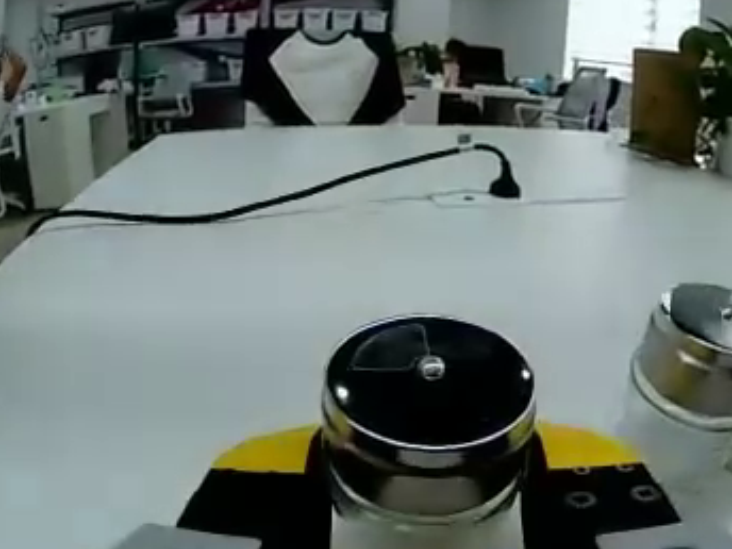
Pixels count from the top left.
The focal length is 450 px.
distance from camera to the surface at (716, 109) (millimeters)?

648 mm or so.

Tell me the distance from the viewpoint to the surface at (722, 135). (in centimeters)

It's 66.3 cm away.

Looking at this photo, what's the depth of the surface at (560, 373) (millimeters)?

Approximately 211 mm.

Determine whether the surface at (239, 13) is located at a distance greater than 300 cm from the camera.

yes

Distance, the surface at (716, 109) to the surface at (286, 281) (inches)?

It's about 35.0 in.

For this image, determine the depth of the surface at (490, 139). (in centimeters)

I'd say 85.0 cm.

